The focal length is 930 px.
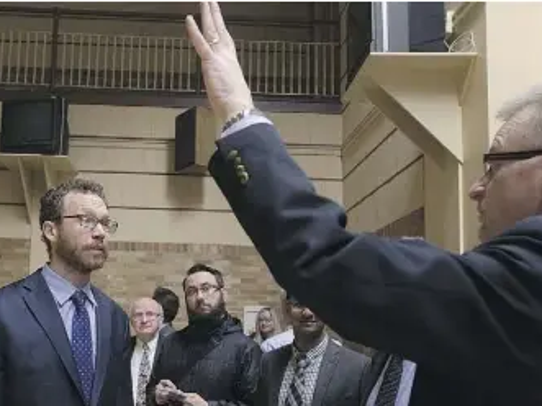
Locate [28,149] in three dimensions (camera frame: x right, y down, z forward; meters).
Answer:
(-2.35, -0.52, 8.94)

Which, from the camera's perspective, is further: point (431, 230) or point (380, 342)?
point (431, 230)

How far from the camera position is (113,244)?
30.3 ft

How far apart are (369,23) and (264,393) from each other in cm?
319

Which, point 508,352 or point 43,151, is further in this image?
point 43,151

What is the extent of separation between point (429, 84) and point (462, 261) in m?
4.87

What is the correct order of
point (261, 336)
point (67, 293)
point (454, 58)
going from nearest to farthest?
1. point (67, 293)
2. point (454, 58)
3. point (261, 336)

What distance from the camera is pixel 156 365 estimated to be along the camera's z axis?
11.6ft

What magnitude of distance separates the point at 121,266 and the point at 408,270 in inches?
337

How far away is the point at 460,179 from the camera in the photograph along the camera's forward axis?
5648 millimetres

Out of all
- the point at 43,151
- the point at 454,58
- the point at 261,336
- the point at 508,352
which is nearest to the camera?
the point at 508,352

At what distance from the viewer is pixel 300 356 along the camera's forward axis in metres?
2.80

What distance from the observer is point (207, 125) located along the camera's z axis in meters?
9.18

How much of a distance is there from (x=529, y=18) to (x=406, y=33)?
691mm

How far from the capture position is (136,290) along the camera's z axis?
362 inches

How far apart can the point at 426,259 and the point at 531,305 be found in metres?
0.10

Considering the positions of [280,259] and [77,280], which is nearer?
[280,259]

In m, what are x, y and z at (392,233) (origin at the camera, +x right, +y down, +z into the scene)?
(0.96, 0.24, 7.39)

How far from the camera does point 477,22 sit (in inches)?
211

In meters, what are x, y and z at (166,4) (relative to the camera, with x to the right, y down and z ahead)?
(-1.21, -2.29, 10.65)

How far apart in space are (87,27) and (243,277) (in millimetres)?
3529

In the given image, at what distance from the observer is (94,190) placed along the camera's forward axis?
2.22 meters

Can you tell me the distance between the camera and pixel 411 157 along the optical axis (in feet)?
22.7
